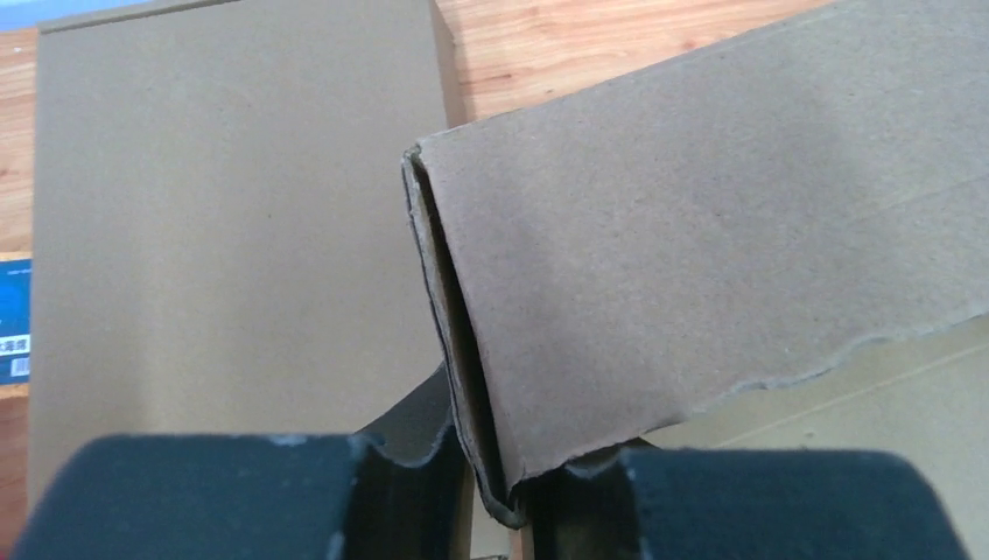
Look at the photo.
State the lateral offset of the box at x=709, y=224 with respect to the gripper tips. (in centimeters)
Answer: 4.2 centimeters right
Depth to the box at x=709, y=224, please. (in centimeters)
Answer: 10.0 centimeters
